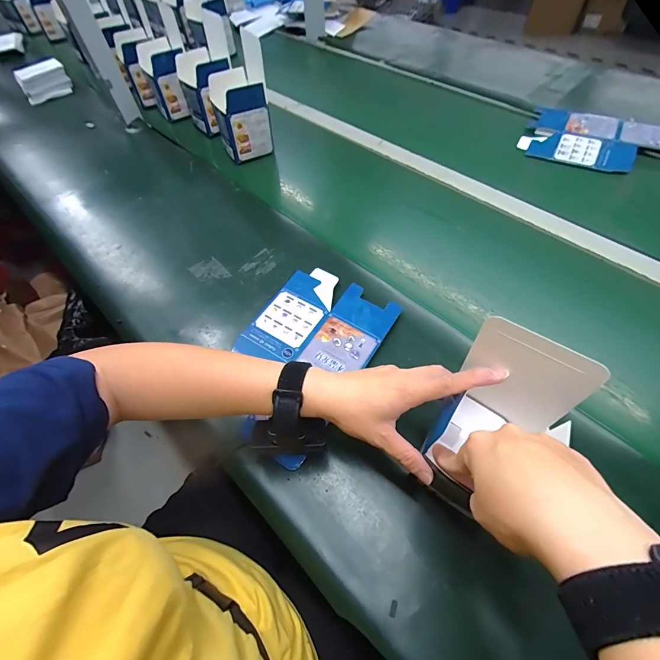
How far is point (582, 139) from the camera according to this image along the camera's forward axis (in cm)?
61.8

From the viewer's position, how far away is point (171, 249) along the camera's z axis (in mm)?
549

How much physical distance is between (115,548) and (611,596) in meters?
0.25

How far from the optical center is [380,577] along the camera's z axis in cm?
31.1

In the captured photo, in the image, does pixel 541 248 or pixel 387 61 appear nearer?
pixel 541 248

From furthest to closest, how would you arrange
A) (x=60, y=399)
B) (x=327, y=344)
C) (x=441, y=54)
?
(x=441, y=54) > (x=327, y=344) > (x=60, y=399)

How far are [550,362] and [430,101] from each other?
719 mm

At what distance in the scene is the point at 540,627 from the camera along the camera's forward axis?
29.1cm

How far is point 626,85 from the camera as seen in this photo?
0.73 meters

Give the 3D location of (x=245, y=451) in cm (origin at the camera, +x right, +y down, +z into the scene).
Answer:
(-9.4, 13.5, 37.5)

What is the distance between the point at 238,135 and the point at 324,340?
0.43 meters

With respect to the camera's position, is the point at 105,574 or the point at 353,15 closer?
the point at 105,574

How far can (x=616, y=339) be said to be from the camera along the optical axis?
52.5 cm

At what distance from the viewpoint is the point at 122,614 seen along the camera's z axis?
178 millimetres

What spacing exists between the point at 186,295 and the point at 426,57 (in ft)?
2.64

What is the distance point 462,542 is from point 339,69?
1.01 meters

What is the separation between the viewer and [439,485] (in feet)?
1.10

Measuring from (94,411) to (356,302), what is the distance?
0.32 metres

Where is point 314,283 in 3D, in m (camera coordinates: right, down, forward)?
(-0.023, -0.065, 0.482)

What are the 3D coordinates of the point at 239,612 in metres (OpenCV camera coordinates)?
(-0.088, 0.273, 0.325)

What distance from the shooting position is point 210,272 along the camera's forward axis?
0.52 meters

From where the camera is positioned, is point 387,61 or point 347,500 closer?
point 347,500

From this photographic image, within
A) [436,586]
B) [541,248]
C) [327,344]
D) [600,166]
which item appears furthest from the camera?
[600,166]
